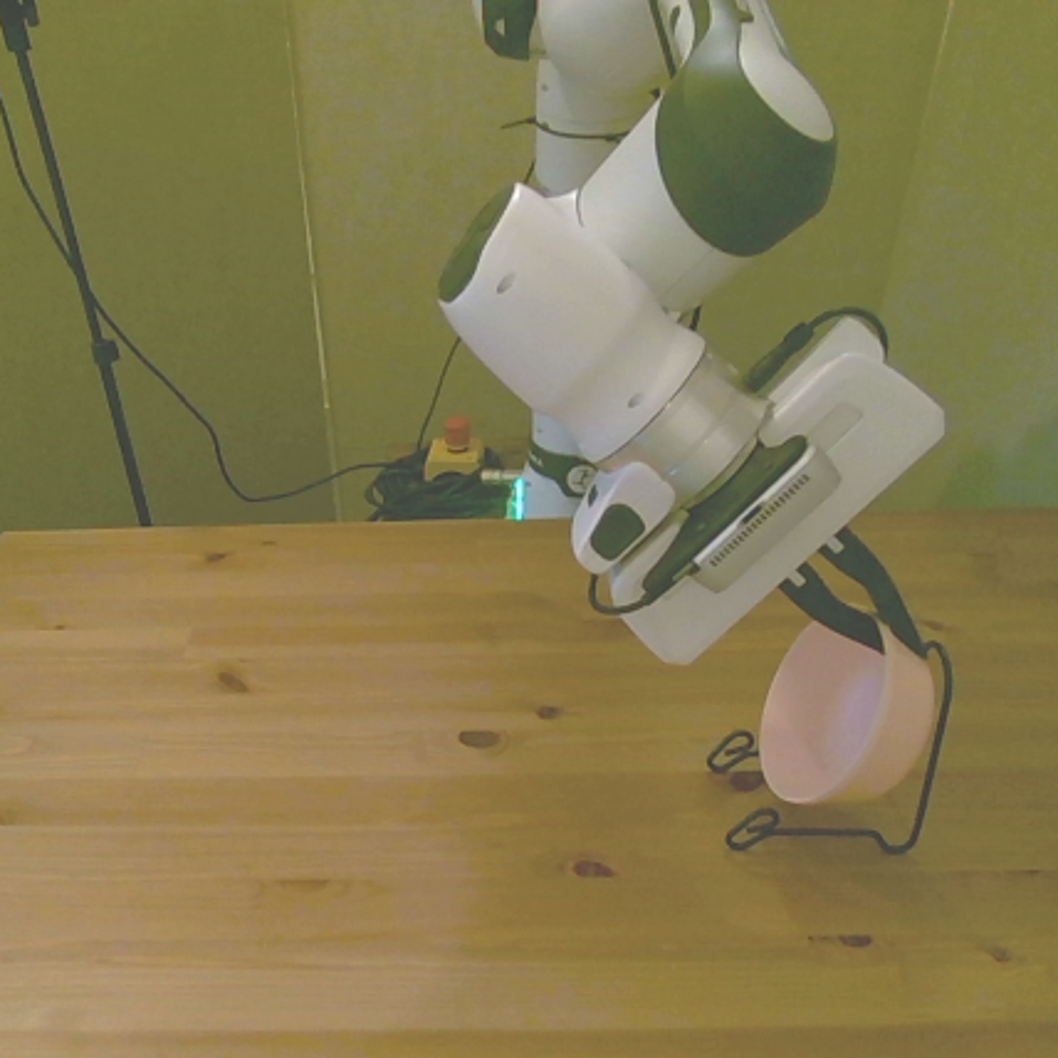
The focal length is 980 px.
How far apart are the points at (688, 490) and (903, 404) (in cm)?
11.7
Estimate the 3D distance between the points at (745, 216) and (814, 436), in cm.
11.8
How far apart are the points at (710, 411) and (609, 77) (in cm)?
30.7
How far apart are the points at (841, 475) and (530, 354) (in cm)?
17.9
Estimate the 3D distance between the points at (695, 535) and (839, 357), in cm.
11.5
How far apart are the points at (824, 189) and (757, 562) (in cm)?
19.1
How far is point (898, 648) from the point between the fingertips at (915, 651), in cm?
1.9
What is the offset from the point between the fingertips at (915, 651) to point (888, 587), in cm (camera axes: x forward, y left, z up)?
-2.4, 2.7, 3.7
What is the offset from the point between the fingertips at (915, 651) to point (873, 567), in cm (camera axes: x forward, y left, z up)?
-2.7, 3.6, 4.8
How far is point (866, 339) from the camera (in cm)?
50.4
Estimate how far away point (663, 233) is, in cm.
50.1
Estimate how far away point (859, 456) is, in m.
0.512
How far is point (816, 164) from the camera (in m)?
0.469
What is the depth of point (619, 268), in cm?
49.2
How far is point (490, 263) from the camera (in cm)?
47.8
